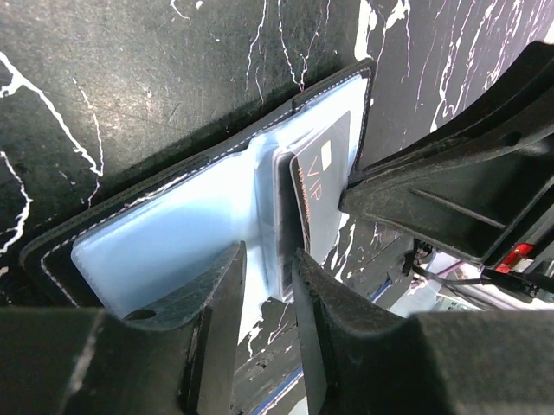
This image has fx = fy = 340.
Which vertical edge of the picture, left or right, is furthest from the card holder near (135, 246)?
Right.

To centre the card holder near (135, 246) in the shot, which way should the camera pan, left or right?
Left.

